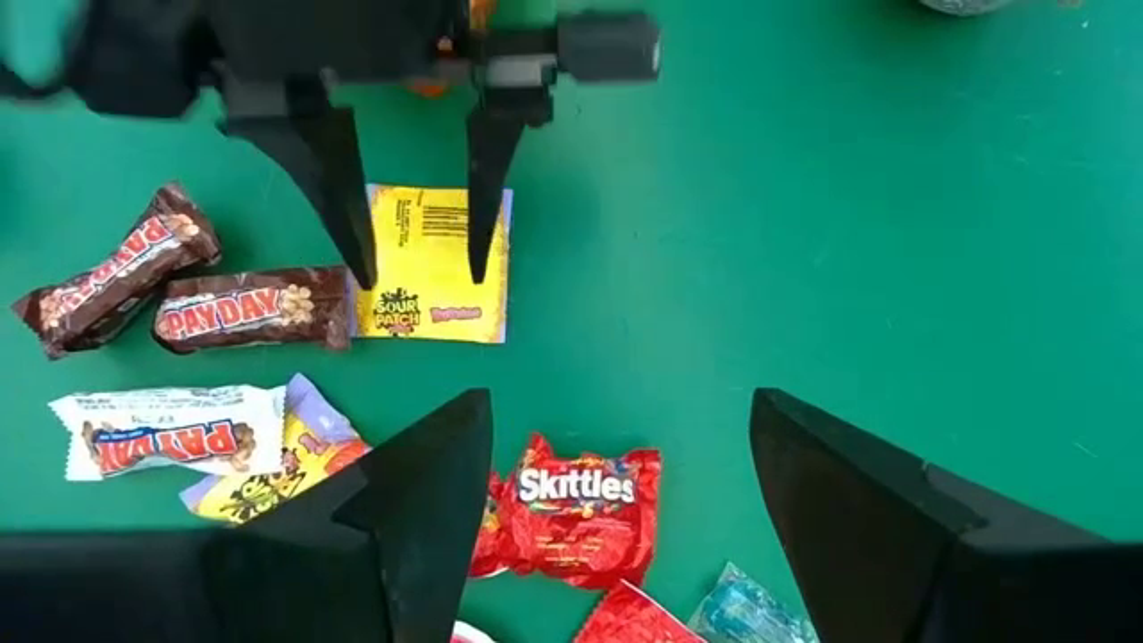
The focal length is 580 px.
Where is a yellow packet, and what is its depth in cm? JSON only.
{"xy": [425, 302], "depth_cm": 28.5}
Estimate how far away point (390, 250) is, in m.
0.29
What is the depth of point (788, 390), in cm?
29.4
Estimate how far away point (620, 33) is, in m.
0.18
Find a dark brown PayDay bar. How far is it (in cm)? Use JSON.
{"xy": [77, 311], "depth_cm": 25.8}
